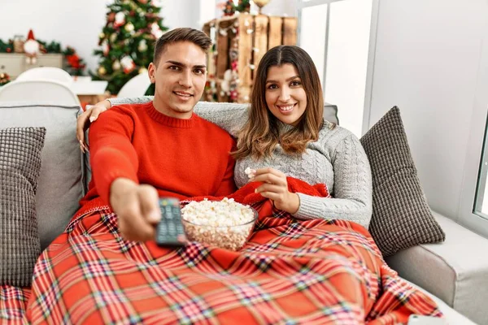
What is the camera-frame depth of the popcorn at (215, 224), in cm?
118.1
